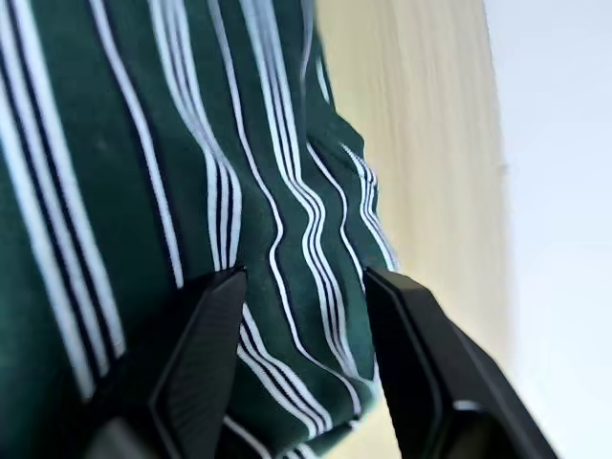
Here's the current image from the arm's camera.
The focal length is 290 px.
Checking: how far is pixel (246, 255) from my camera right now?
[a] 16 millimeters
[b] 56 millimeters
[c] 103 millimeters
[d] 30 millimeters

[c]

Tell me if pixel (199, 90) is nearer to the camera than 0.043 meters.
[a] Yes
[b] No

[b]

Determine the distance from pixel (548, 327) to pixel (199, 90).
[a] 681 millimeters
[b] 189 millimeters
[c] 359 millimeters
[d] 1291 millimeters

[a]

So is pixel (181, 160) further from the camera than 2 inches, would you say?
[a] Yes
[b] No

[a]

